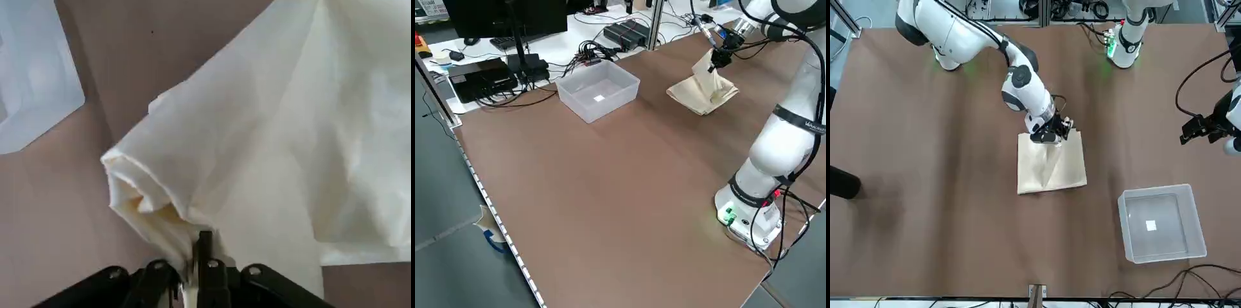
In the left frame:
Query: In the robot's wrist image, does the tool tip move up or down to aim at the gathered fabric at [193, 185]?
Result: Up.
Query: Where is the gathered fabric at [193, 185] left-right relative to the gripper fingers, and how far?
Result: Right 2 mm.
